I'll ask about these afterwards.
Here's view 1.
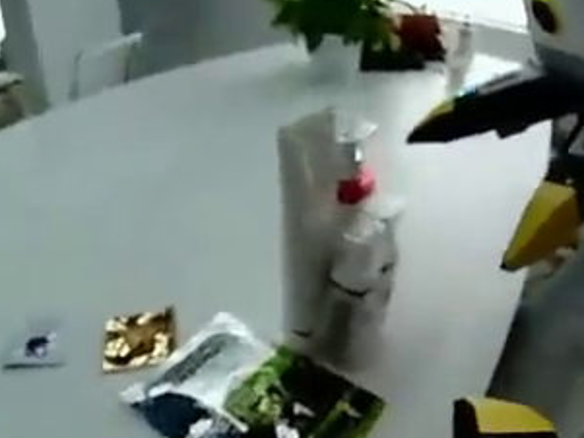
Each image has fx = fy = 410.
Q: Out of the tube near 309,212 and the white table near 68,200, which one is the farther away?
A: It would be the white table.
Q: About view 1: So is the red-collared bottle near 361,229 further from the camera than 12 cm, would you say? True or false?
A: true
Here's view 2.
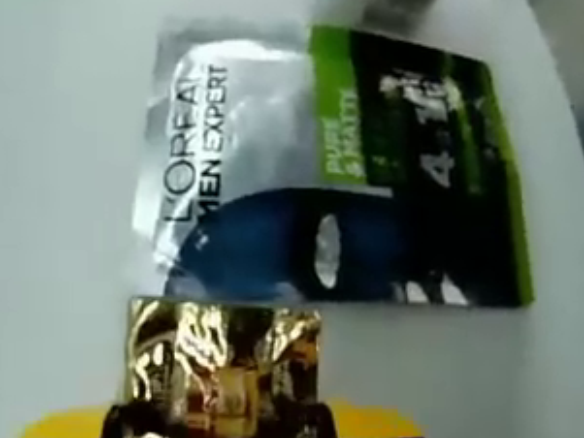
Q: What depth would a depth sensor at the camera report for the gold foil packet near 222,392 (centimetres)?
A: Looks like 11.8 cm.
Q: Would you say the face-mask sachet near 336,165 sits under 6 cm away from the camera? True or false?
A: false
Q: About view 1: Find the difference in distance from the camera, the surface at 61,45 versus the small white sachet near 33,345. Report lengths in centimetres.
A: Just about 187.4 cm.
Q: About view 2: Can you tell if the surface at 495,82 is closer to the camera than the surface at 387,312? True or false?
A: false
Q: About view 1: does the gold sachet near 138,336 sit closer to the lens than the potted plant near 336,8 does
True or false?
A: true
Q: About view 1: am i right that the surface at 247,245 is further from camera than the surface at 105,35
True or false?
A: false
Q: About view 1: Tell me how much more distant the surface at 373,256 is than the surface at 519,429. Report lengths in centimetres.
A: Approximately 16.4 cm.
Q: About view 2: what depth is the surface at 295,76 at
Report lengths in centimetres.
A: Maybe 15.6 cm.
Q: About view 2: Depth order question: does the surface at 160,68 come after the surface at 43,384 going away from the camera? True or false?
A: true
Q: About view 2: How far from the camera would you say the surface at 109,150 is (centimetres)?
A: I'd estimate 13.6 cm.
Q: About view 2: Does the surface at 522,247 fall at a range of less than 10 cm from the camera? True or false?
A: false
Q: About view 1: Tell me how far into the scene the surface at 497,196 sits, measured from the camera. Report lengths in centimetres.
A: Somewhere near 52.6 cm.
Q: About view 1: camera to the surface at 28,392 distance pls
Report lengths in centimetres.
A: Roughly 25.5 cm from the viewpoint.
